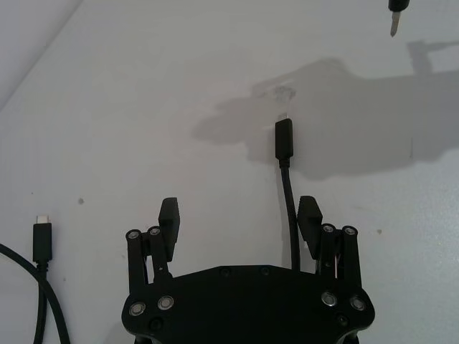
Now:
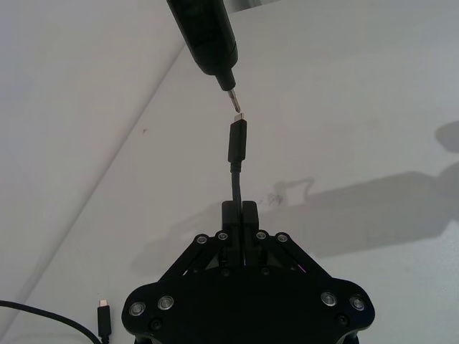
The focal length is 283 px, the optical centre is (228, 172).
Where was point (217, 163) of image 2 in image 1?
[210, 40]
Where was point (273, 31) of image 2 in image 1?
out of view
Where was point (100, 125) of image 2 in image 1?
out of view
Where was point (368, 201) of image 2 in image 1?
[419, 106]
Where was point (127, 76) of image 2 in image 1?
out of view
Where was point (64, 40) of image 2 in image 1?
out of view
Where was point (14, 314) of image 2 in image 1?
out of view
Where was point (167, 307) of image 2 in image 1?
on the gripper
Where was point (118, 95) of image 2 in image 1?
out of view
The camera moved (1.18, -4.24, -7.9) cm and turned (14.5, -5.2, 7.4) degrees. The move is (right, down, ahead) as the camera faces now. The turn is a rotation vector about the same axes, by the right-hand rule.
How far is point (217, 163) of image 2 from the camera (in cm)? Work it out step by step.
In image 1: (210, 40)
Lens distortion: small
Without the rotation = (210, 40) rotated by (-14.5, 5.2, -7.4) degrees = (225, 121)
Parallax in y = 121 - 163 = -42 px
Pixels from centre = 121 - 172 = -51 px
Depth = (focal length · move down - pixels from centre · move ahead) / parallax = (283 · (-4.24) - (-51) · (-7.9)) / (-42) = (-1199.92 - 402.9) / (-42) = -1602.82 / (-42) = 38.2 cm
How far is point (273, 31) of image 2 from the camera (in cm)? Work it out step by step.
In image 1: out of view, so can't triangulate
Depth by eye ≈ 53.3 cm
